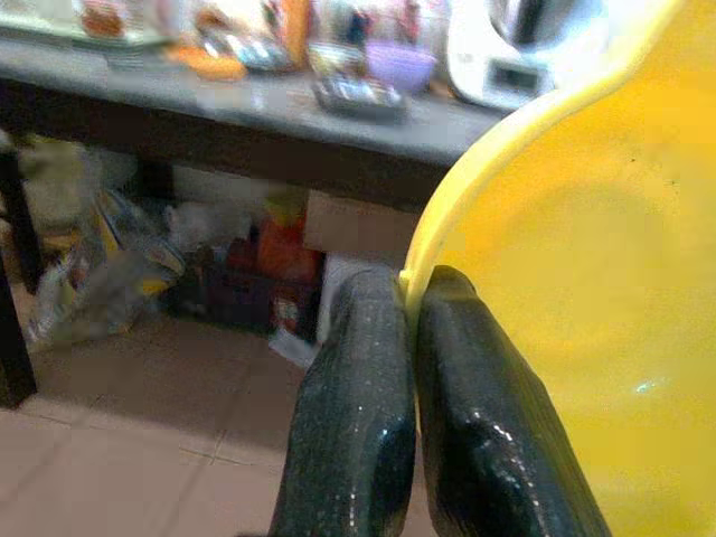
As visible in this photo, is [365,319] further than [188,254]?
No

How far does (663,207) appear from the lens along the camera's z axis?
0.130 metres

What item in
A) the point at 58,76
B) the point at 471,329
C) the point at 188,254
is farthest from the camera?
the point at 188,254

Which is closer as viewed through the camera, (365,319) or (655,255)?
(365,319)

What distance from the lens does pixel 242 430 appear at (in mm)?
990

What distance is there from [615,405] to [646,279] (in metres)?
0.042

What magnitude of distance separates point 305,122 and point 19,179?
97.0 cm

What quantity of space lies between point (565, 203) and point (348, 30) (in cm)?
106.5

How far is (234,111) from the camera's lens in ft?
1.790

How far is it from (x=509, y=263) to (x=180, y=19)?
1.233m

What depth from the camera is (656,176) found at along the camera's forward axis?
0.413 ft

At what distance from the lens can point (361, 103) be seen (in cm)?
58.2

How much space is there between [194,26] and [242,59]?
209 millimetres

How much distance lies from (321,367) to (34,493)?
1039 mm

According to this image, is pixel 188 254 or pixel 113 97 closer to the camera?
pixel 113 97

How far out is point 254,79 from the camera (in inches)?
29.78

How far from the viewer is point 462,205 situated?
7.7cm

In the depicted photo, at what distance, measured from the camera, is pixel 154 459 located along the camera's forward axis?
903 millimetres

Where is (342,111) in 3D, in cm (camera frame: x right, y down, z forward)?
(-2.0, -20.0, 59.9)

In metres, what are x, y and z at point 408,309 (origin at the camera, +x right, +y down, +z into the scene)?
(0.009, 0.008, 0.081)

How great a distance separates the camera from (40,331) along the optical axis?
1.084m

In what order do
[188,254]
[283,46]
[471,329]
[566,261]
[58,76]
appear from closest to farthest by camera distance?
[471,329] → [566,261] → [58,76] → [283,46] → [188,254]

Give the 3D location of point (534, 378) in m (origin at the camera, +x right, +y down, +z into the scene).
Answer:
(0.025, 0.017, 0.065)
